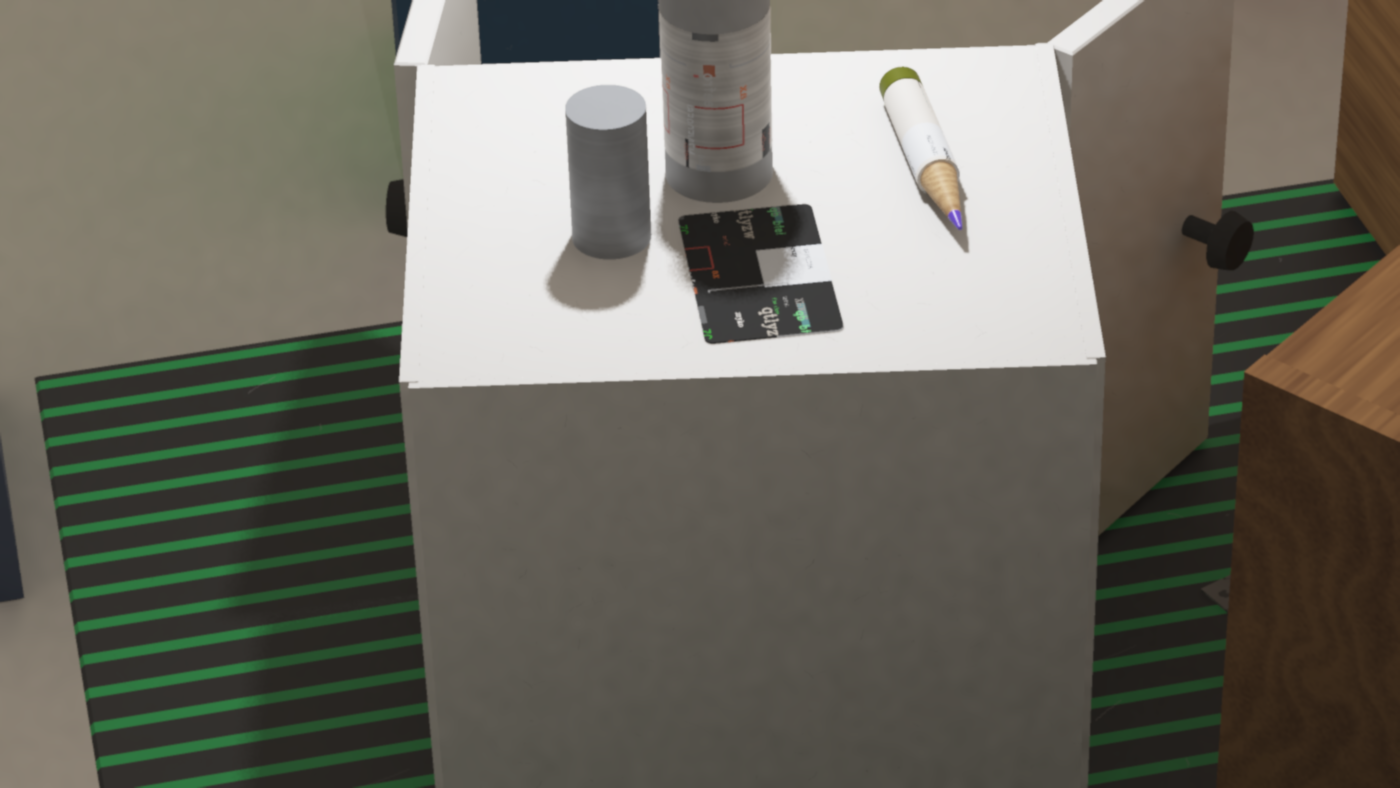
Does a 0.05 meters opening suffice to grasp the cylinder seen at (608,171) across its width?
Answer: Yes.
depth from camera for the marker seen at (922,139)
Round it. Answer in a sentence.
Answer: In camera coordinates, the marker seen at (922,139) has a depth of 1.7 meters.
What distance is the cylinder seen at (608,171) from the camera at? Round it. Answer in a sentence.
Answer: The distance between the lens and the cylinder seen at (608,171) is 1.6 meters.
